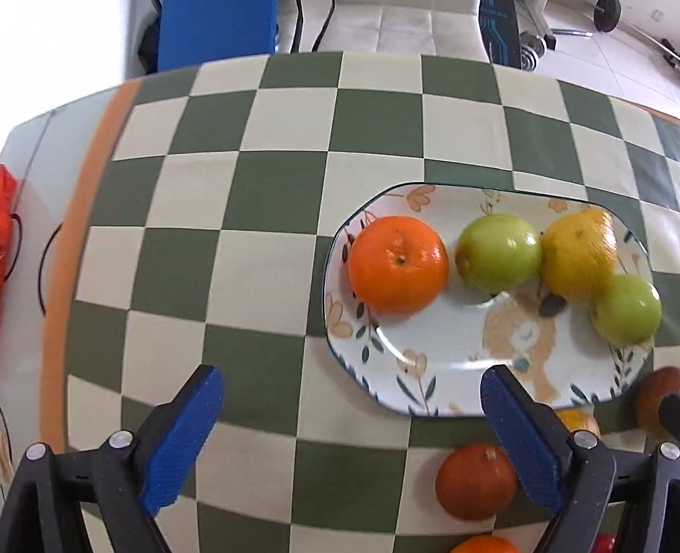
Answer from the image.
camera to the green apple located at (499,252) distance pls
Approx. 7.4 in
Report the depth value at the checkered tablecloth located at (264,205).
Approx. 10.4 in
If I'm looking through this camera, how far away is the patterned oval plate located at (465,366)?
Approx. 8.6 in
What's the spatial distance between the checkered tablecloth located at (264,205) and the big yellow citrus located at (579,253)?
Approx. 9.1 in
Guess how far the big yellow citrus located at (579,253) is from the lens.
Approx. 7.0 in
